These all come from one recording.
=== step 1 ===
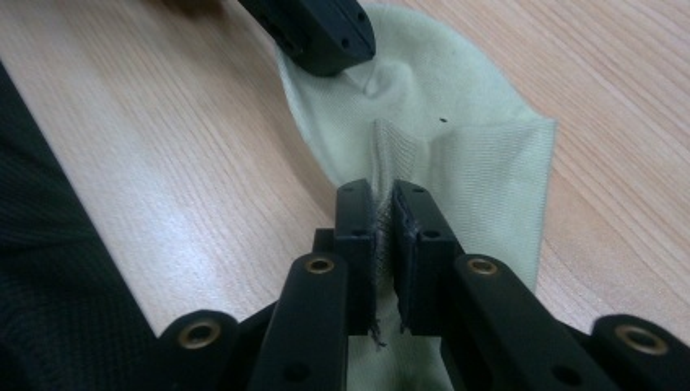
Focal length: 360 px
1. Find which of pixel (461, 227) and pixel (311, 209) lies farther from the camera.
pixel (311, 209)
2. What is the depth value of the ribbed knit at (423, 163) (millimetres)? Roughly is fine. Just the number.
100
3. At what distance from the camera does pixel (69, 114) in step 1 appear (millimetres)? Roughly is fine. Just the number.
126
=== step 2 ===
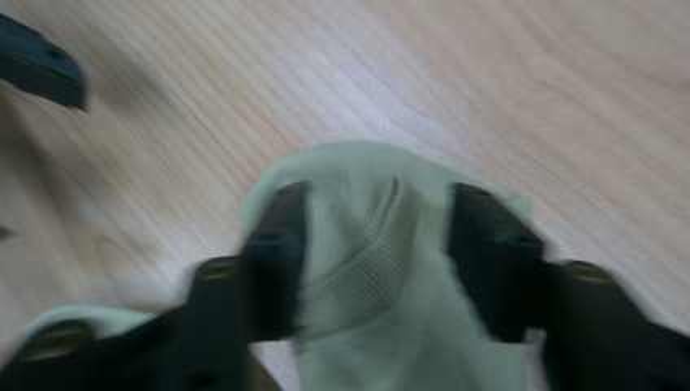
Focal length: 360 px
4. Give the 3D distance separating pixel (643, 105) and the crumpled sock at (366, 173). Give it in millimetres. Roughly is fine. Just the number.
126
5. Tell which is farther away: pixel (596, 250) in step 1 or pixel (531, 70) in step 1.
pixel (531, 70) in step 1
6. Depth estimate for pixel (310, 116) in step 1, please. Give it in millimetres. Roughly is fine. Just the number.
105
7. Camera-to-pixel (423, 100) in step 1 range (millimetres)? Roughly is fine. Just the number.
109
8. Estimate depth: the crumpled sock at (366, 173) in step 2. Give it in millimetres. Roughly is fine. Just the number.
127
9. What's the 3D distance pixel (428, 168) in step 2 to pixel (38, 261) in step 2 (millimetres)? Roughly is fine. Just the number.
154
